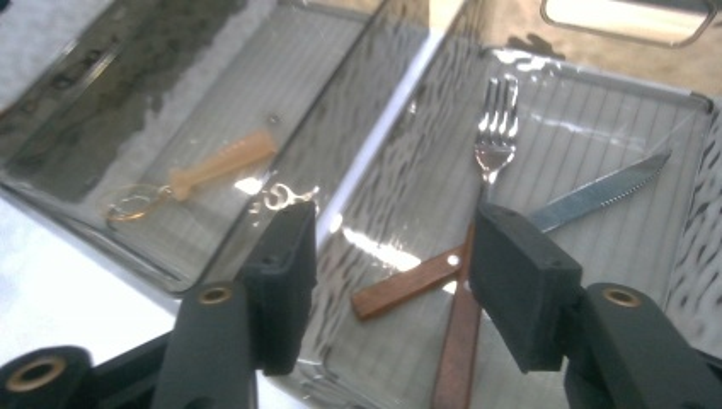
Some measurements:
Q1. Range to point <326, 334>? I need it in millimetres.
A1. around 197 mm

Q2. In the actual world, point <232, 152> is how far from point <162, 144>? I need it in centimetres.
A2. around 7.7 cm

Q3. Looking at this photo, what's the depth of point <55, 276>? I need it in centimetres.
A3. around 26.3 cm

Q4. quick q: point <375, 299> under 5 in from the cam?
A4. nope

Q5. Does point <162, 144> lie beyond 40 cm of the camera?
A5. nope

